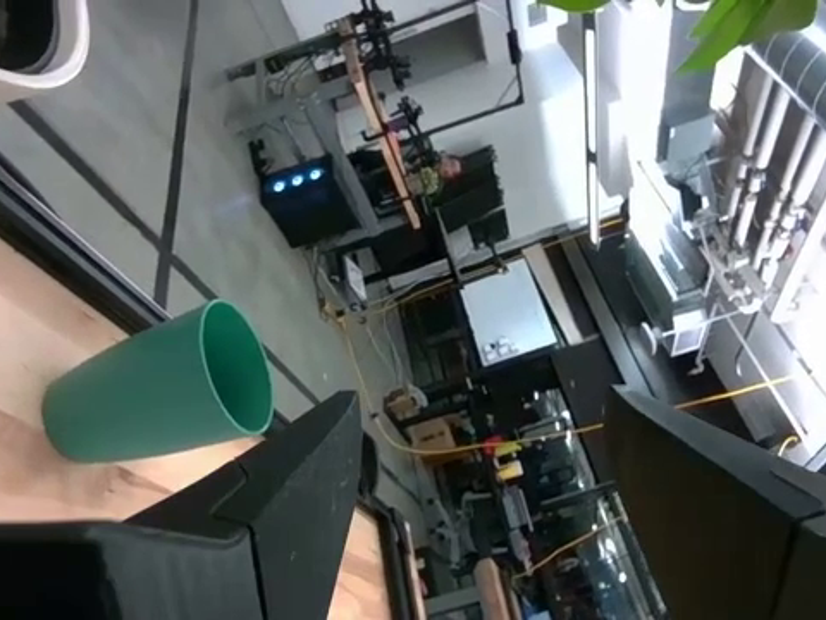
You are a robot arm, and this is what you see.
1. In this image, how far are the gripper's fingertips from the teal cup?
~22.3 centimetres
